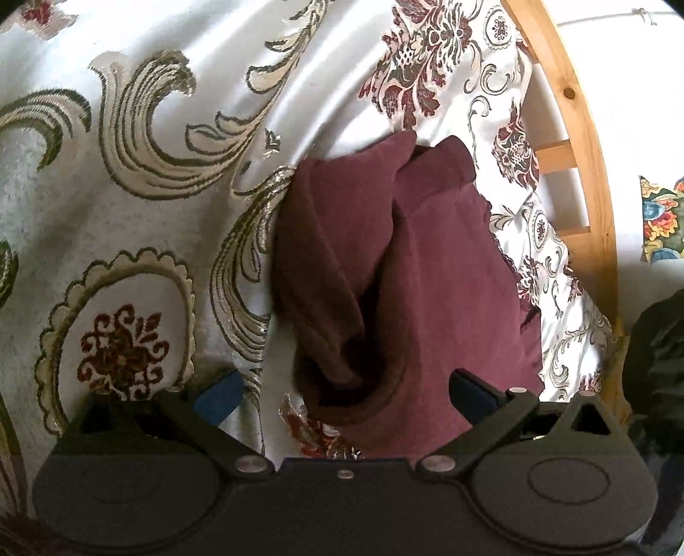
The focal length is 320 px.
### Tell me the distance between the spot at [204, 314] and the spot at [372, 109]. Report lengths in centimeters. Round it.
17 cm

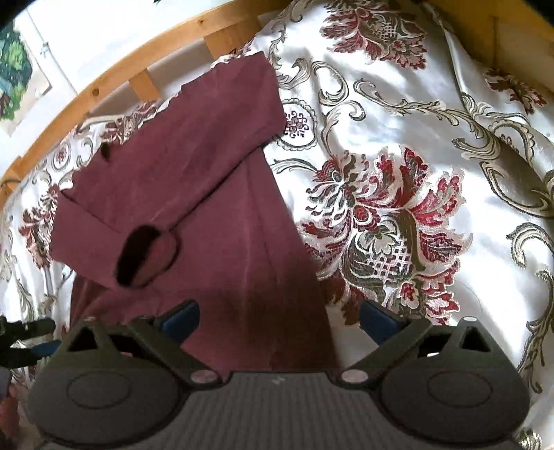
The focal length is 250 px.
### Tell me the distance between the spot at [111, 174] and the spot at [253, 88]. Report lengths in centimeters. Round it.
28 cm

